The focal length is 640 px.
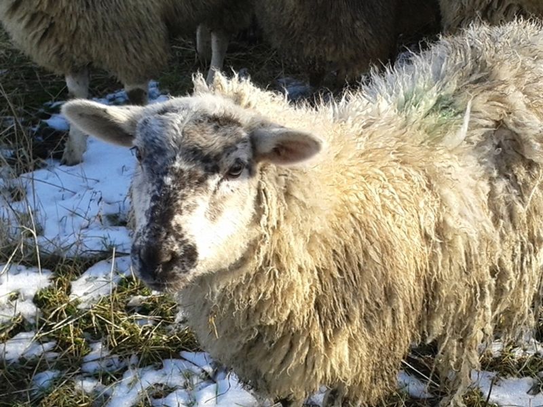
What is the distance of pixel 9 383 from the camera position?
2.83 metres

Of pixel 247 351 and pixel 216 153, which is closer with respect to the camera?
pixel 216 153

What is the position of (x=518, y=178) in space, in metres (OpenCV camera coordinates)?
(0.89, -0.09, 2.32)

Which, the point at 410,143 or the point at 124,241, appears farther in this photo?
the point at 124,241

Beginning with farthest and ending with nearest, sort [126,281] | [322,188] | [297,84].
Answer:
1. [297,84]
2. [126,281]
3. [322,188]

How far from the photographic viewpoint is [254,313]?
2.08 m

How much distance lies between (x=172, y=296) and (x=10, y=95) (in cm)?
260

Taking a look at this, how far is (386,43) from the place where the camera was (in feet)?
13.6

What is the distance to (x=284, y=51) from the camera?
14.2ft

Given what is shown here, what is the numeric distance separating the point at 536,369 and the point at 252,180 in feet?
5.67

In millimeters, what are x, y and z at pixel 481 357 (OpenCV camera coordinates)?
(928, 679, 2842)

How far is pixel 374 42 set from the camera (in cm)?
405

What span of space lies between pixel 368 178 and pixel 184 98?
664 millimetres

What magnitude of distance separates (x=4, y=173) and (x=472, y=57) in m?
2.89

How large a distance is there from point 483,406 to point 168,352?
1.40 m

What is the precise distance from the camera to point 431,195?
2221mm

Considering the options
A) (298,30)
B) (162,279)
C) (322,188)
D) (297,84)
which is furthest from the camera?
(297,84)

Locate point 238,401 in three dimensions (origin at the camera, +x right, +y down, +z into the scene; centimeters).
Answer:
(-14, 84, 272)

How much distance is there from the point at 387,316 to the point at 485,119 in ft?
2.62

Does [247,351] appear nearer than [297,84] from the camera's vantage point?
Yes

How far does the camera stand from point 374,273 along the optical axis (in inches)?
84.1

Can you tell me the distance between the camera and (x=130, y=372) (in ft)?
9.43

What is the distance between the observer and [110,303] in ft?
10.5
